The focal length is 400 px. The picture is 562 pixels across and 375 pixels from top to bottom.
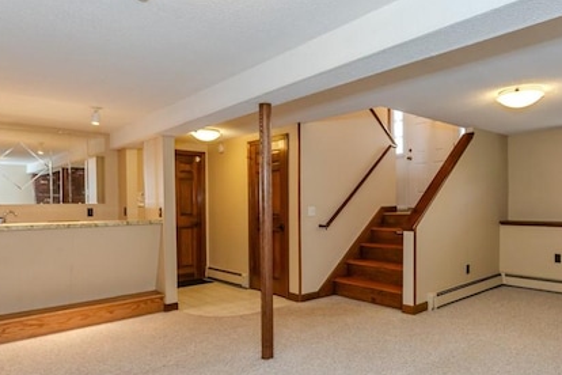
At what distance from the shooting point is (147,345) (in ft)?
11.7

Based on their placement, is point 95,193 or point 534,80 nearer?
point 534,80

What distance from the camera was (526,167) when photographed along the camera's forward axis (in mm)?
5486

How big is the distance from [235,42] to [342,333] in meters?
2.64

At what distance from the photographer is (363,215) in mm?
5525

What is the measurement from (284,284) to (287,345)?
5.82ft

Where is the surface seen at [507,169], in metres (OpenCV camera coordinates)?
(3.43, -0.28, 5.67)

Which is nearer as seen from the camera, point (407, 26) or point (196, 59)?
point (407, 26)

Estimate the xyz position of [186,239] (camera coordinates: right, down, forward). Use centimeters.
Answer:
(-150, 87, 666)

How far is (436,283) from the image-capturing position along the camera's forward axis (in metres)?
4.41

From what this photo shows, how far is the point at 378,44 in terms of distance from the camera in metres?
2.13

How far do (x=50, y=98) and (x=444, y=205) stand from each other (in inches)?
168

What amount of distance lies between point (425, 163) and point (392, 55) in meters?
4.93

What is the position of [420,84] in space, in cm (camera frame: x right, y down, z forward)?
(118, -86, 327)

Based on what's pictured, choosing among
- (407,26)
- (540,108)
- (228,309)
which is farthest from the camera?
(228,309)

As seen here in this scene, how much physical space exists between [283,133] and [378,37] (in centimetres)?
316

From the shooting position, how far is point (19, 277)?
4.17m

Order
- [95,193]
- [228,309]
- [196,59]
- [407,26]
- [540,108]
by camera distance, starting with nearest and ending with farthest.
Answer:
[407,26]
[196,59]
[540,108]
[228,309]
[95,193]

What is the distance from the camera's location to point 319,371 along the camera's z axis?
2.83 metres

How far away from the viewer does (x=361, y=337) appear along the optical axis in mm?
3487

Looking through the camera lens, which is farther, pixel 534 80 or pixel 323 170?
pixel 323 170

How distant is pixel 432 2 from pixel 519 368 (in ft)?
8.46

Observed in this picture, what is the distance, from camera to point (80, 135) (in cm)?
569
